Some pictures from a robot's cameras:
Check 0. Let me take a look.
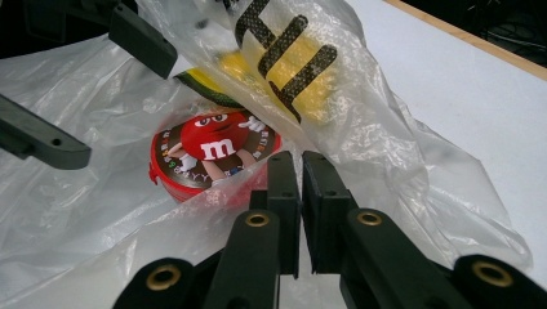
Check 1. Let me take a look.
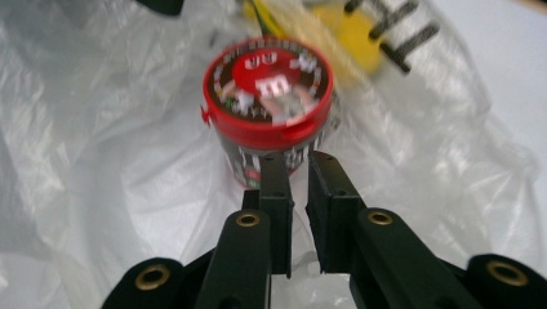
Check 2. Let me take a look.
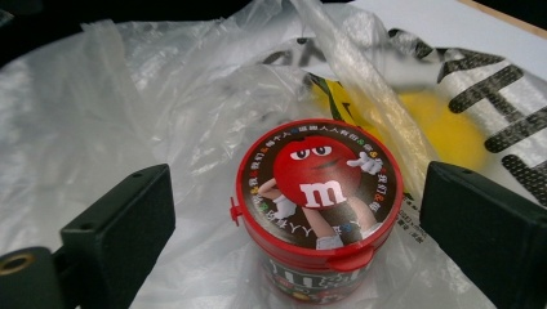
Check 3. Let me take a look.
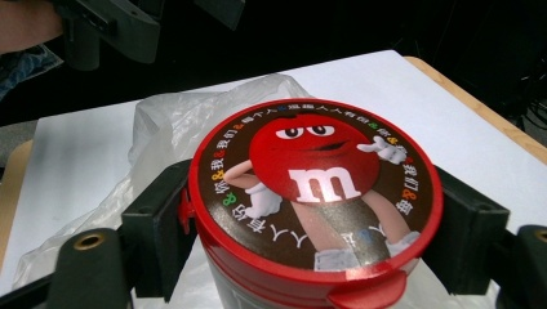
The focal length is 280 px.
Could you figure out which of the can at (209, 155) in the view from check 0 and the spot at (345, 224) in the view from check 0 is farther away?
The can at (209, 155) in the view from check 0
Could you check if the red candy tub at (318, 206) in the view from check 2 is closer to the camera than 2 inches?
No
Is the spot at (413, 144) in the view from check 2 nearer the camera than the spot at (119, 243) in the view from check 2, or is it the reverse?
The spot at (119, 243) in the view from check 2
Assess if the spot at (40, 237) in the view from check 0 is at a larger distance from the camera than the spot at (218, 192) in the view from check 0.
Yes
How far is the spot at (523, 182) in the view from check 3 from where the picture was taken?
11 inches
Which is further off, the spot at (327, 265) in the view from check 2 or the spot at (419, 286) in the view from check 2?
The spot at (419, 286) in the view from check 2
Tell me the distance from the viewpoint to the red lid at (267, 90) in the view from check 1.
5 inches
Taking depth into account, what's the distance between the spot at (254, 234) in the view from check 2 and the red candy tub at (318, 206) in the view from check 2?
1 inch
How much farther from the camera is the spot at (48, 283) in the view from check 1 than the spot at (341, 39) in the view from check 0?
2 inches
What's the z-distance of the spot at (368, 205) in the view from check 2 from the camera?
4 inches
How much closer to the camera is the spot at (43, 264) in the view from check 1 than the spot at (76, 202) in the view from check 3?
4 inches
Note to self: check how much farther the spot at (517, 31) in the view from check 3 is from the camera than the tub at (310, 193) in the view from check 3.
41 inches
